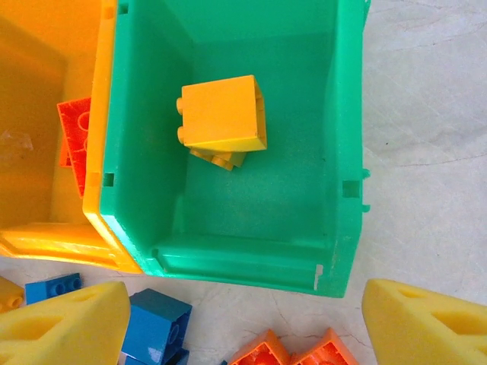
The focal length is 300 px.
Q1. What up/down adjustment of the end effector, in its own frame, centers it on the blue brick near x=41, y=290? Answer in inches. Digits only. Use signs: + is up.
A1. -3.6

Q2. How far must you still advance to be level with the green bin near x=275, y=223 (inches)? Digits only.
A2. 3.9

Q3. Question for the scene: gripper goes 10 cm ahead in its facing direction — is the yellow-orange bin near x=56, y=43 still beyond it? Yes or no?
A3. Yes

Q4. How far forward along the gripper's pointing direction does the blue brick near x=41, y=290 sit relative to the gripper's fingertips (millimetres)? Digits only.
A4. 89

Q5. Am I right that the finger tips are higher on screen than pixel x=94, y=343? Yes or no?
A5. Yes

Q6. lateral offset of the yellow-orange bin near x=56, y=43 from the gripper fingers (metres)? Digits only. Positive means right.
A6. -0.148

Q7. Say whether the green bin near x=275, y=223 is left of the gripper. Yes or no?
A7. No

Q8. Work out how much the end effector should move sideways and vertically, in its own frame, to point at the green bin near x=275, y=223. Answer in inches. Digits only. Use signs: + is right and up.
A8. 0.8, -1.6

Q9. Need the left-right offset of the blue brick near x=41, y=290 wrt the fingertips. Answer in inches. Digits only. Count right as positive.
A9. -5.7

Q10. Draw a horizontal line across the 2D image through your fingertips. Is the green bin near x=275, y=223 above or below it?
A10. Above

